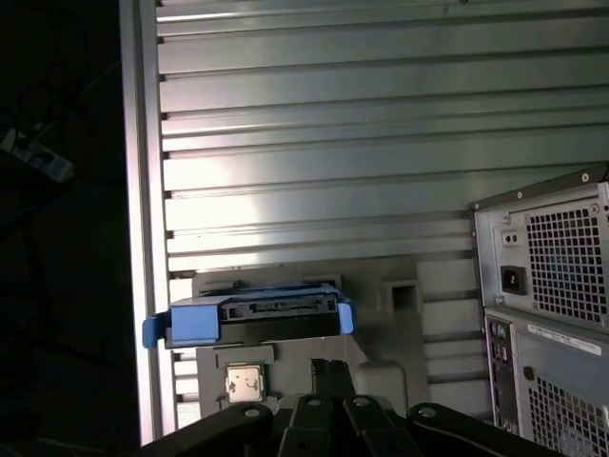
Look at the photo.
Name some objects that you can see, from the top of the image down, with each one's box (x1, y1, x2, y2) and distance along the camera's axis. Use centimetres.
- white power strip: [0, 129, 74, 183]; 119.1 cm
- blue hard drive caddy: [143, 284, 356, 348]; 21.2 cm

